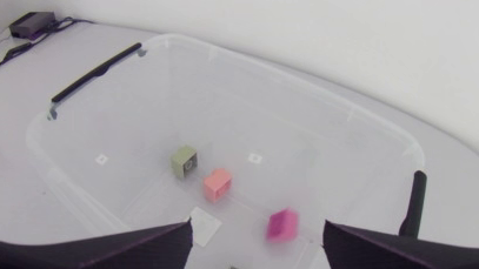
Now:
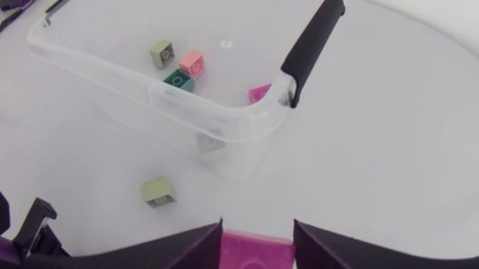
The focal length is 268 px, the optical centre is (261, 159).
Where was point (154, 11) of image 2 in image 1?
[182, 111]
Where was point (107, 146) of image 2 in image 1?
hidden
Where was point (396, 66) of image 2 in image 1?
hidden
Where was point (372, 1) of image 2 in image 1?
[400, 110]
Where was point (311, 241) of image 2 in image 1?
on the gripper
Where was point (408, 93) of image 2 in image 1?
[434, 223]
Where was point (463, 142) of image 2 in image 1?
hidden
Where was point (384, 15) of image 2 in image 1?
[412, 128]
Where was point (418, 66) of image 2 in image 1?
[443, 189]
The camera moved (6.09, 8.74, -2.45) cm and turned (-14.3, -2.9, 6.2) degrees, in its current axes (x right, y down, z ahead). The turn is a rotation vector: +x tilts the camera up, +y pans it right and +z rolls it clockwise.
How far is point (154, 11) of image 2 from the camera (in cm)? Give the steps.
Same point in image 1: (182, 111)
Lens distortion: too large to triangulate
Estimated depth ~ 31.4 cm
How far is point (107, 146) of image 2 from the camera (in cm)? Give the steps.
Same point in image 1: hidden, so can't triangulate
Estimated depth ~ 31.8 cm
